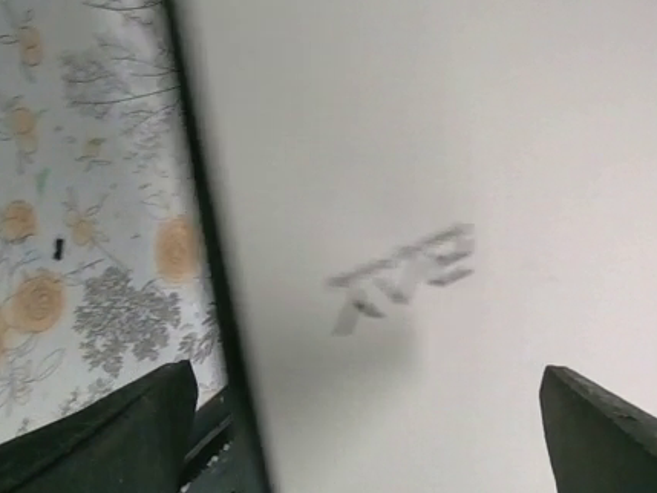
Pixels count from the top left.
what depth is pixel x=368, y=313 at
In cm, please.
~13.0 centimetres
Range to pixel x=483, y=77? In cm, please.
~13.8 centimetres
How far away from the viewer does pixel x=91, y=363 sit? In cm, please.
~34.6 centimetres
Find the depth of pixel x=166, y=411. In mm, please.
~130 millimetres
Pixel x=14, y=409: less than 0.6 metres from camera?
yes
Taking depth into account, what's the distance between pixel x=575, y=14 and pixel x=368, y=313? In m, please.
~0.087 metres
